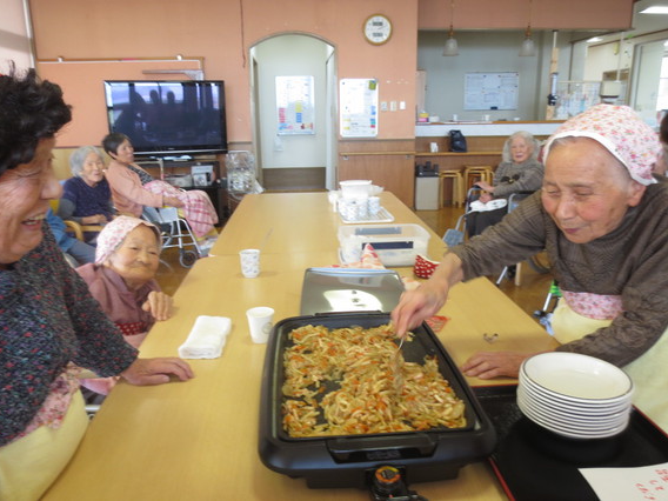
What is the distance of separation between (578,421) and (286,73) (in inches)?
376

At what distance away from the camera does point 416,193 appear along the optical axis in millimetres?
7545

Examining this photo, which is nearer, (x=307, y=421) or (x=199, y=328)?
(x=307, y=421)

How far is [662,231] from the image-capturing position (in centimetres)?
116

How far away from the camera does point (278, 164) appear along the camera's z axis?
396 inches

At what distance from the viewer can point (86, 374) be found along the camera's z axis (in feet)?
5.16

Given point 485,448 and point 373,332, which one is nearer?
point 485,448

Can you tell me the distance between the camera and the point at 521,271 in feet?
15.0

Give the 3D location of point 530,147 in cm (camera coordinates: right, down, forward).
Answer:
(181, -95, 456)

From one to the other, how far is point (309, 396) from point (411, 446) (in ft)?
1.02

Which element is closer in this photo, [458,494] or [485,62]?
[458,494]

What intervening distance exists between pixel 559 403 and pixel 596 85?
9.62 m

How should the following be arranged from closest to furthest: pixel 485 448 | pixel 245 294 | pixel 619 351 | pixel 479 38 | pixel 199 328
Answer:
pixel 485 448 → pixel 619 351 → pixel 199 328 → pixel 245 294 → pixel 479 38

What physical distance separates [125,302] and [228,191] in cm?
497

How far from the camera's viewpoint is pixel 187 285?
194cm

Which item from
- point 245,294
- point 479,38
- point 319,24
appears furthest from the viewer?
point 479,38

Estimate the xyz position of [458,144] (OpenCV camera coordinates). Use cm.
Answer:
(194, -166, 772)

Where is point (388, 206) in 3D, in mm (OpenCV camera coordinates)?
(375, -303, 3397)

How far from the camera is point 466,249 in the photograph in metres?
1.49

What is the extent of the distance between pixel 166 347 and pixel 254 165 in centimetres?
564

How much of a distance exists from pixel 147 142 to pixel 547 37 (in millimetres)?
7254

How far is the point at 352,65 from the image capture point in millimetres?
6885

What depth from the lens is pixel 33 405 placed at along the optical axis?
93 centimetres
